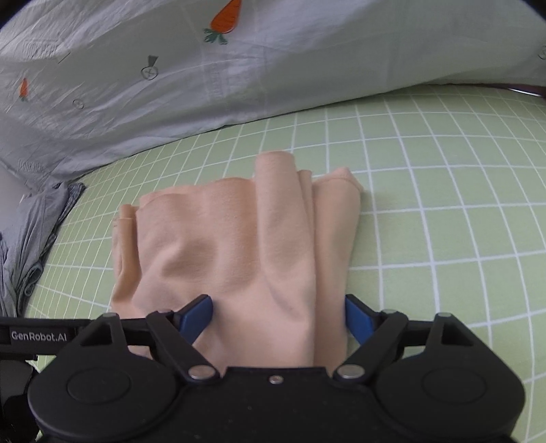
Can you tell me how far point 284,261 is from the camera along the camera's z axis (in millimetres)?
117

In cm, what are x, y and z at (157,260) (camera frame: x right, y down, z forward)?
(-7.0, 1.5, 13.5)

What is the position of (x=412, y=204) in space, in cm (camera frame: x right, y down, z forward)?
(10.5, -2.3, 18.0)

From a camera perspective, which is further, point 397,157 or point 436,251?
point 397,157

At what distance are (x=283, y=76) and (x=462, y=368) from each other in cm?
29.8

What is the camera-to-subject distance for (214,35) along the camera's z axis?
0.218 metres

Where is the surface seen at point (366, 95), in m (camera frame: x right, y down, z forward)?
(0.106, -0.169, 0.263)

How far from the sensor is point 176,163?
12.91 inches

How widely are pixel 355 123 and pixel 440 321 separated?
23.8cm

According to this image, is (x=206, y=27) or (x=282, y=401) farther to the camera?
(x=206, y=27)

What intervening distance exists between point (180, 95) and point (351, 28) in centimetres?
23.9

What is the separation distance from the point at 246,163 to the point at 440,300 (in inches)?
9.01

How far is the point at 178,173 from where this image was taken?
0.310 metres

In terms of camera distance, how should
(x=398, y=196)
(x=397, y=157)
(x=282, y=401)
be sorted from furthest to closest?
(x=397, y=157), (x=398, y=196), (x=282, y=401)

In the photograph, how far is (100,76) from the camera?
0.261 meters

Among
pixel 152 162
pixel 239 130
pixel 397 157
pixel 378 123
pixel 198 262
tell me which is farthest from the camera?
pixel 152 162

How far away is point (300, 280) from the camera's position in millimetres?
115

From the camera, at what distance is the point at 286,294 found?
0.113 m

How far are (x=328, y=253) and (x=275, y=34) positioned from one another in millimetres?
232

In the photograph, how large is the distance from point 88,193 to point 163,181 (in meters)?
0.256

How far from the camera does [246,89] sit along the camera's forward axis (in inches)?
10.77

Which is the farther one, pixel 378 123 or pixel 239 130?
pixel 239 130

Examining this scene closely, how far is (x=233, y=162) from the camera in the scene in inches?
11.02
